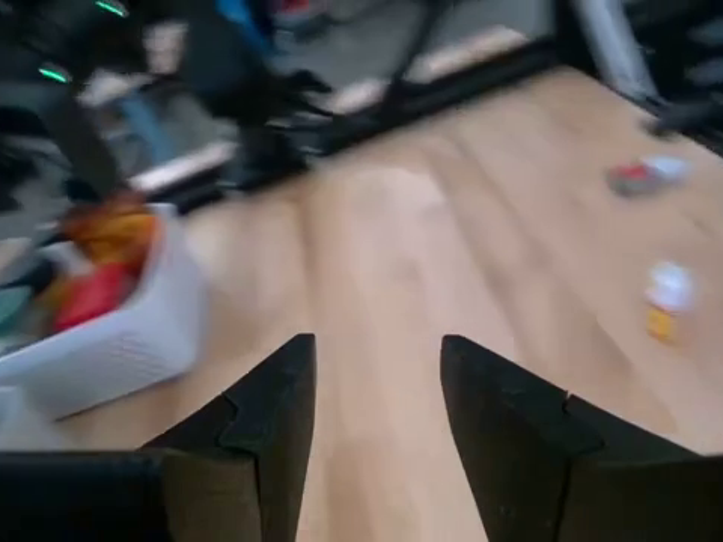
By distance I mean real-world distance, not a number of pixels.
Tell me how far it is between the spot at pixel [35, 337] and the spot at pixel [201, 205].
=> 0.288 m
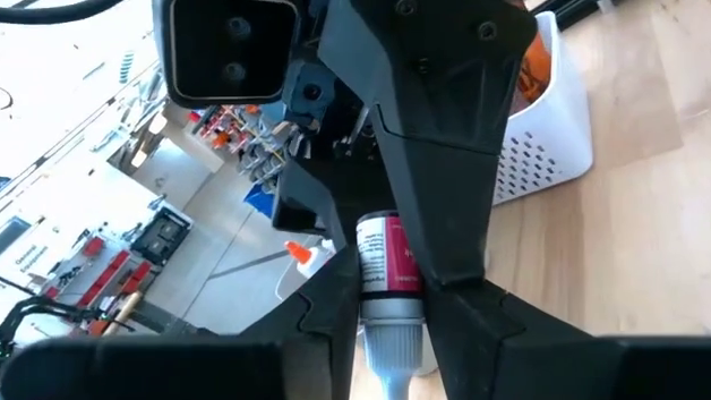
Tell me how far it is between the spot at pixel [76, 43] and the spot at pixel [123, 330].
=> 3.593 m
